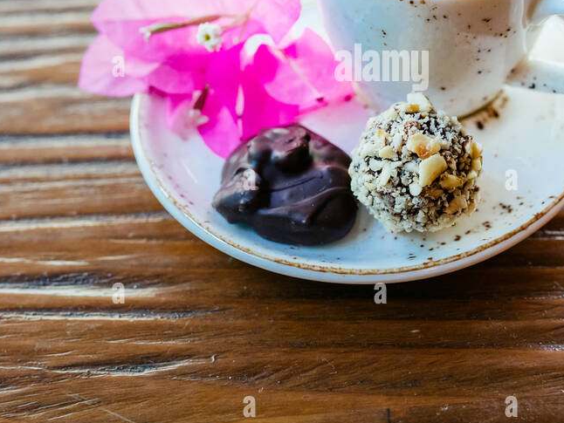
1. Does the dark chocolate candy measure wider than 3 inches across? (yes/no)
No
